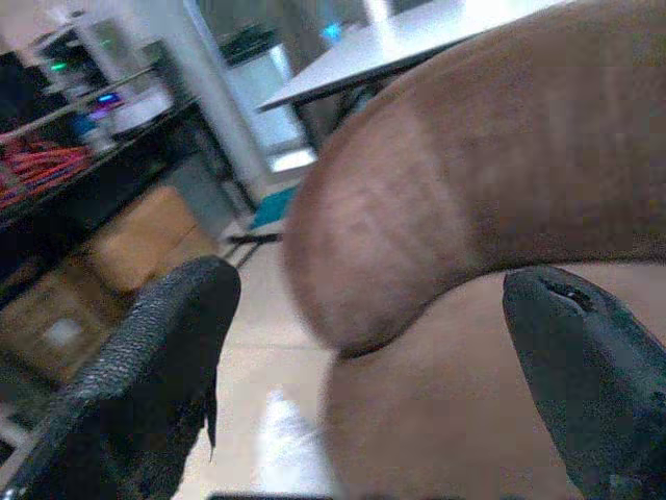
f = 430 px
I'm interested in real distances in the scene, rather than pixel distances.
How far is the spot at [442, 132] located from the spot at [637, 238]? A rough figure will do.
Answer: 0.33 metres.
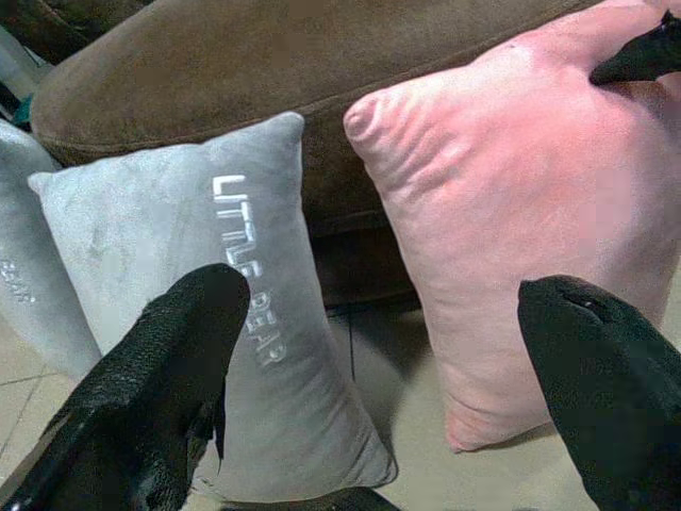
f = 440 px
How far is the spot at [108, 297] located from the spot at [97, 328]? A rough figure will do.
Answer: 0.05 metres.
